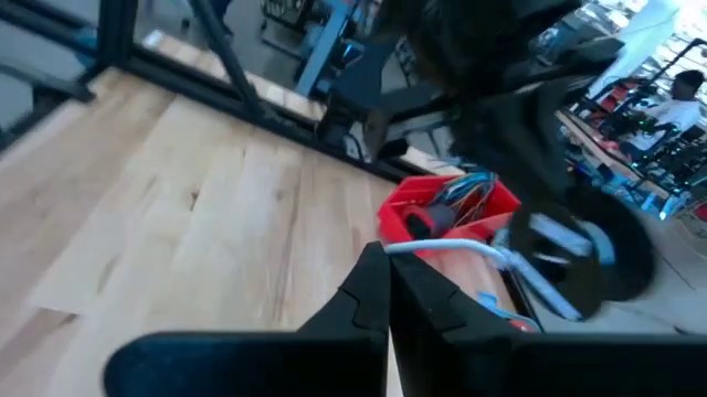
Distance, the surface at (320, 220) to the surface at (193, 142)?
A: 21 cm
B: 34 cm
A
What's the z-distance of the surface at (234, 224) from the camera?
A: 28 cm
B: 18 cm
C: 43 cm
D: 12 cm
C
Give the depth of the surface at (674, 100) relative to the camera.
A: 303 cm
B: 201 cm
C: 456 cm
A
